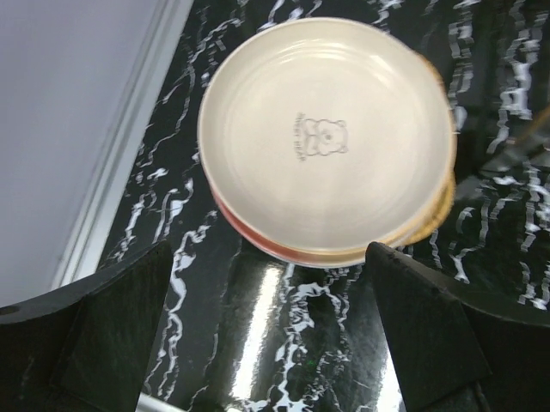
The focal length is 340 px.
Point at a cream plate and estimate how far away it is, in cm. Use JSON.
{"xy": [327, 141], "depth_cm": 28.1}
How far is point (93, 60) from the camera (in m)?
0.411
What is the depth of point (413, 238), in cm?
30.4
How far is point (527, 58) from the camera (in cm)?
34.5
